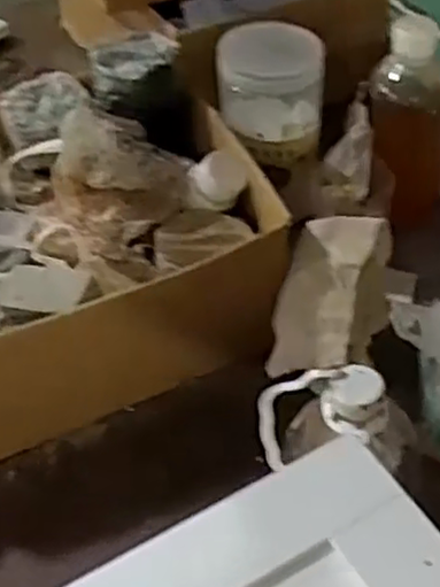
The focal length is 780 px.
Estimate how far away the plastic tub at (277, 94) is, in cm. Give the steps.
Edge pixels: (270, 21), (271, 166)
True size ≈ 12.0 cm
Apparent size = √((271 − 270)² + (166 − 21)²) = 145 px
Distance = focal length × true size / apparent size = 780 × 12.0 / 145 = 64.6 cm
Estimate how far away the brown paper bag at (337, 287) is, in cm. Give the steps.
Edge pixels: (346, 215), (323, 368)
True size ≈ 11.3 cm
Apparent size = √((346 − 323)² + (368 − 215)²) = 155 px
Distance = focal length × true size / apparent size = 780 × 11.3 / 155 = 56.9 cm
